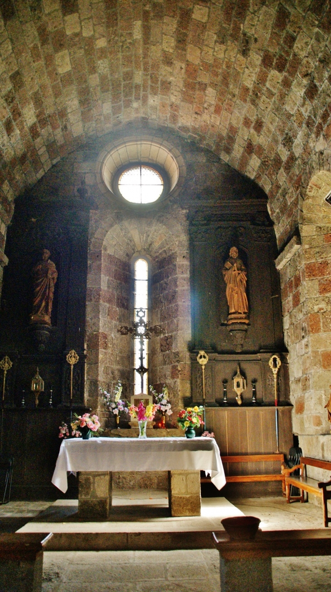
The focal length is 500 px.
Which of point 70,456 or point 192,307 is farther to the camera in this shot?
point 192,307

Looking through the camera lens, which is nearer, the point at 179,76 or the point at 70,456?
the point at 70,456

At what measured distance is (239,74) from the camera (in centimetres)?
829

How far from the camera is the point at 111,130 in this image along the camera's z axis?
10.4 metres

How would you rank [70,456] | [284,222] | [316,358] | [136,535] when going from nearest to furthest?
[136,535] → [70,456] → [316,358] → [284,222]

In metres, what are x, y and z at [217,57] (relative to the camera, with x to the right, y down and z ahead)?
(0.87, -3.99, 8.32)

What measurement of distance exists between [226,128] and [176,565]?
7.72 meters

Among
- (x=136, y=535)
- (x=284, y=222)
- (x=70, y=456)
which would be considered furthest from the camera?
(x=284, y=222)

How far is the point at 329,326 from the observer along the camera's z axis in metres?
7.82

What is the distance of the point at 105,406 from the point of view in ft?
29.9

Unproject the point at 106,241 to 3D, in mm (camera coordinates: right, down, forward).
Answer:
(-1175, -1084, 9930)

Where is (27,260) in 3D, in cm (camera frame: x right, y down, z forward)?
(-266, -68, 959)

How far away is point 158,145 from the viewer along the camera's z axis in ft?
34.3

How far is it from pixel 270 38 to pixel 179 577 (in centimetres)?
707

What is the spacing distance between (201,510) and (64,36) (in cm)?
741

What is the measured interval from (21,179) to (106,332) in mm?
3358

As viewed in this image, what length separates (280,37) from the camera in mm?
7191

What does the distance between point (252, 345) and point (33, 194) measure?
5.23m

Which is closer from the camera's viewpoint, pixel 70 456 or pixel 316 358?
pixel 70 456

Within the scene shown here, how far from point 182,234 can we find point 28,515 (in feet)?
18.6

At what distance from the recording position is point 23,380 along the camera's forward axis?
29.3ft

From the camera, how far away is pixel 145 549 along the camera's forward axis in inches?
187

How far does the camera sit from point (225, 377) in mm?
9102
